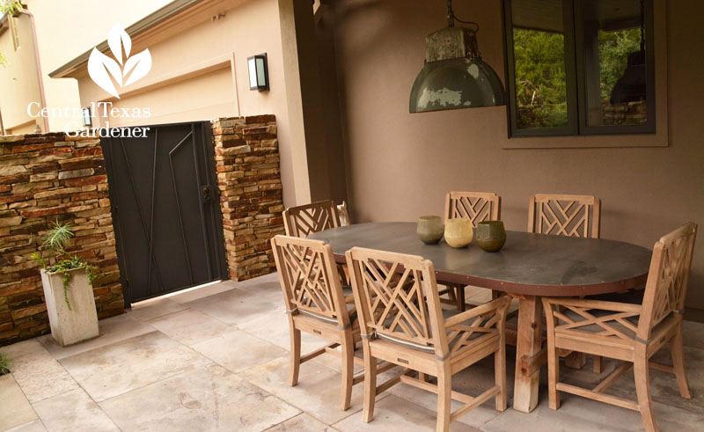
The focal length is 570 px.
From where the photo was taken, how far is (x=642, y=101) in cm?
419

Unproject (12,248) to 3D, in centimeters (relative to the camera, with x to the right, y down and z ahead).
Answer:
(-290, 28, 485)

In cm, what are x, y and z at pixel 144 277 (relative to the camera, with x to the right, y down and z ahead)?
(-211, 63, 579)

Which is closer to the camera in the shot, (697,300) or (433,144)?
(697,300)

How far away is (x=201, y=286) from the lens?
628cm

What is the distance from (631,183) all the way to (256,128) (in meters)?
3.90

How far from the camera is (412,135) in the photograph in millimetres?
5988

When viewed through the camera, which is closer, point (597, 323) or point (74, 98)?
point (597, 323)

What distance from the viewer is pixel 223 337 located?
4.61 meters

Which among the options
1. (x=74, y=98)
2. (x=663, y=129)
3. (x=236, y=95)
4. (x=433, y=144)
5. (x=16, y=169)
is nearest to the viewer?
(x=663, y=129)

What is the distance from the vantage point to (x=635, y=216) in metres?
4.30

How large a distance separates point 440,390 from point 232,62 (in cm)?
579

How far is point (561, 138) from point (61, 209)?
4.37 meters

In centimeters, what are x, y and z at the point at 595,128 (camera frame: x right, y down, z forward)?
(192, -69, 446)

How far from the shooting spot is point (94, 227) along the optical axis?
526cm

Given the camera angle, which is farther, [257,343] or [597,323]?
[257,343]

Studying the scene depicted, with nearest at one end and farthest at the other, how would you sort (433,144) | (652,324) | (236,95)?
(652,324) → (433,144) → (236,95)

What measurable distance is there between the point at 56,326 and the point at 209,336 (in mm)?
1313

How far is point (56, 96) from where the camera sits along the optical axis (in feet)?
44.3

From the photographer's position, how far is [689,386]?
10.2 ft

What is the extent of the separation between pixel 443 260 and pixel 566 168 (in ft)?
6.47

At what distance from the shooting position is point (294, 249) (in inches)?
128

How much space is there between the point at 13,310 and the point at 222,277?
2091 mm
